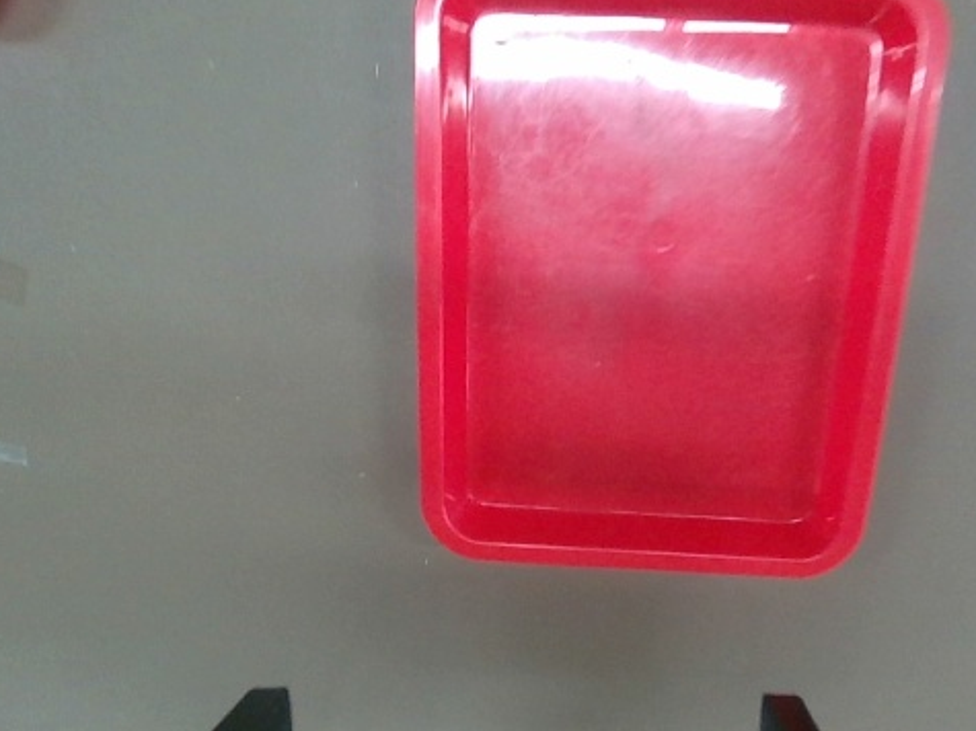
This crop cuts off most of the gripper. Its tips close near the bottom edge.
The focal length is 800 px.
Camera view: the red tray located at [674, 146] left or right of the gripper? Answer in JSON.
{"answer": "right"}
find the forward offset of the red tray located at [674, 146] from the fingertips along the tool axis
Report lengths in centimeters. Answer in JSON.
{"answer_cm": 29.5}
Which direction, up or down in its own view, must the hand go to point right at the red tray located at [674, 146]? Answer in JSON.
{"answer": "up"}
